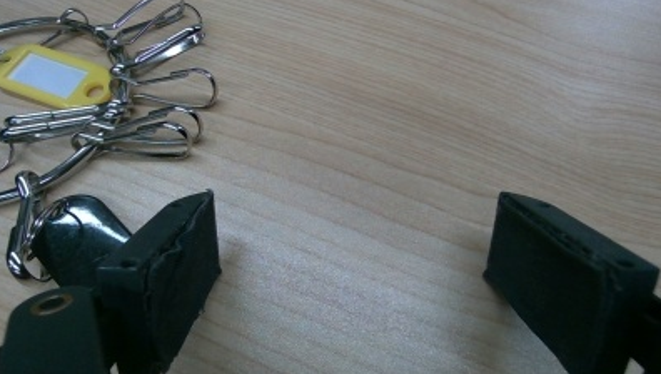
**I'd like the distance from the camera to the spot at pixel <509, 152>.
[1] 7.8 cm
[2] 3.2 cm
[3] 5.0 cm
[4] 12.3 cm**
4

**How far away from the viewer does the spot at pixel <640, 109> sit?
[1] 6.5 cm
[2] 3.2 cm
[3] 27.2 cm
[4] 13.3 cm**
4

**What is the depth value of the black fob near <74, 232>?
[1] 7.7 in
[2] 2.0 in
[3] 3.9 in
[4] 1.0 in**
3

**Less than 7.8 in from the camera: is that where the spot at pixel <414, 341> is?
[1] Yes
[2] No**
1

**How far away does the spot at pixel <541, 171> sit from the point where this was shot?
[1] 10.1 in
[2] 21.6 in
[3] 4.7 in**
3

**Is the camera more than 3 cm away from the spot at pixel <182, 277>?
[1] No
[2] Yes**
2

